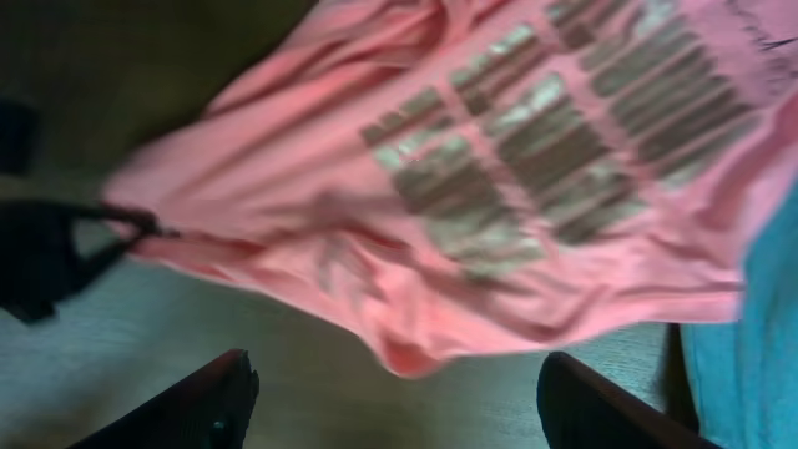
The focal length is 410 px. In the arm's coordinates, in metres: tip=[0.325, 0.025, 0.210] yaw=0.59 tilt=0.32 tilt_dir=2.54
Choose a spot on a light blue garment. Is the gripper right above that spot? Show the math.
Light blue garment: at (741, 354)
Where the gripper would land: (431, 231)
Gap right in the picture ≈ 0.216 m
Gap up in the picture ≈ -0.077 m
Picture right, in the arm's axes = (cos(yaw), sin(yaw)) = (cos(0.59), sin(0.59)) = (0.831, 0.556)
Picture up, in the arm's axes = (-sin(yaw), cos(yaw)) = (-0.556, 0.831)
Move = gap right × picture right + gap up × picture up = 0.216 × (0.831, 0.556) + (-0.077) × (-0.556, 0.831) = (0.222, 0.056) m
Target = tip + move = (0.325, 0.025) + (0.222, 0.056) = (0.547, 0.081) m
Length of the move = √(0.222² + 0.056²) = 0.229 m
Lined up (within 0.02 m)? 0.229 ≥ 0.02, so no
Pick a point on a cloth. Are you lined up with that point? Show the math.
Cloth: at (486, 175)
Where the gripper would land: (431, 231)
Gap right in the picture ≈ 0.040 m
Gap up in the picture ≈ 0.043 m
Picture right, in the arm's axes = (cos(yaw), sin(yaw)) = (cos(0.59), sin(0.59)) = (0.831, 0.556)
Picture up, in the arm's axes = (-sin(yaw), cos(yaw)) = (-0.556, 0.831)
Move = gap right × picture right + gap up × picture up = 0.040 × (0.831, 0.556) + 0.043 × (-0.556, 0.831) = (0.009, 0.058) m
Target = tip + move = (0.325, 0.025) + (0.009, 0.058) = (0.334, 0.083) m
Length of the move = √(0.009² + 0.058²) = 0.059 m
Lined up (within 0.02 m)? 0.059 ≥ 0.02, so no
